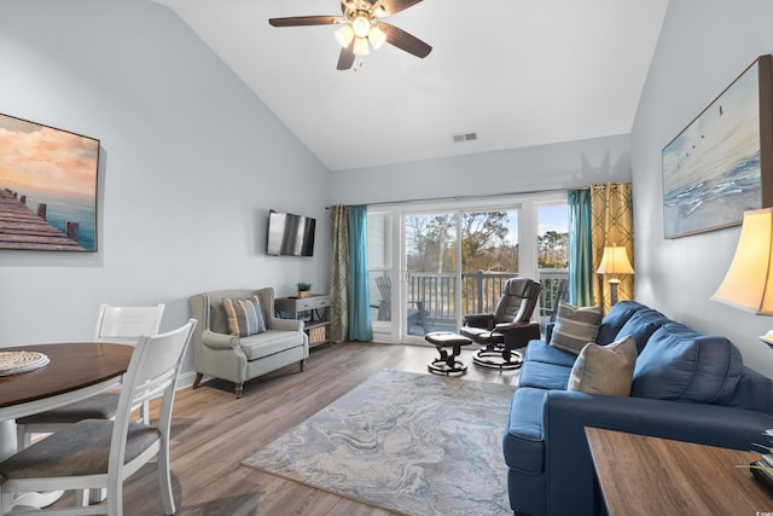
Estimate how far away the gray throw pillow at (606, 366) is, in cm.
158.5
